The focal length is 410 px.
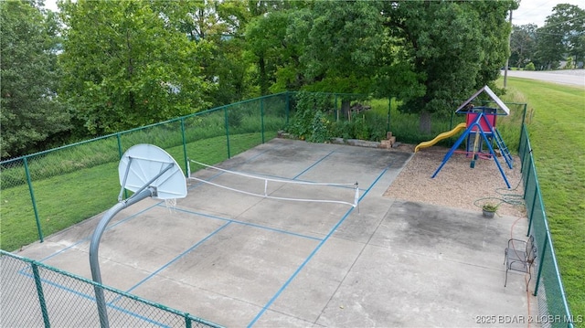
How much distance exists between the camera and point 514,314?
7062mm

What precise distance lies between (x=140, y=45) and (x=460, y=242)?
669 inches

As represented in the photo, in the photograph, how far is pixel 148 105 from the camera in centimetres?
1967

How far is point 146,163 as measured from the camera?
6305mm

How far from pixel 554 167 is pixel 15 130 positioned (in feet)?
75.1

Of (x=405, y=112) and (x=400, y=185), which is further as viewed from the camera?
(x=405, y=112)

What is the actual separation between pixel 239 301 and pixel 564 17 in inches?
3765

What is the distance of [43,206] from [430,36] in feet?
46.6

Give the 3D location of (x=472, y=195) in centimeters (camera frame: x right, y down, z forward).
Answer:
(554, 96, 1255)

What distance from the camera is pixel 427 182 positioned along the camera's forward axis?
13789 millimetres

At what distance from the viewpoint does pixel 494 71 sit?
58.0 feet

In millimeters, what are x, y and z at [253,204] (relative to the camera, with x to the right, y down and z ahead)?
(-1144, 1185, 11984)

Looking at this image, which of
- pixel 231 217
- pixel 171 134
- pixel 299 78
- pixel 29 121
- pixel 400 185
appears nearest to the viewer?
pixel 231 217

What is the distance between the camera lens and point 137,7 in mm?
20125

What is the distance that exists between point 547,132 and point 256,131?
13.8 m

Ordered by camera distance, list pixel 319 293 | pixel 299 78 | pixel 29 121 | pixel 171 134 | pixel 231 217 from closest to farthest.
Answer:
pixel 319 293 < pixel 231 217 < pixel 171 134 < pixel 29 121 < pixel 299 78

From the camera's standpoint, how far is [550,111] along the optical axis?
23156mm

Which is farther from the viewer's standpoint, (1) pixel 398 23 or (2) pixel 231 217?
(1) pixel 398 23

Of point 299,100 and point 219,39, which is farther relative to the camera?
point 219,39

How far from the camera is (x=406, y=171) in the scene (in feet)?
49.2

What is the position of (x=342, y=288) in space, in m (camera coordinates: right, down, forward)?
(0.96, 2.39, 7.82)

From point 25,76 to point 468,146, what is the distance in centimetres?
1996

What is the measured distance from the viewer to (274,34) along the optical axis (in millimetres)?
22031
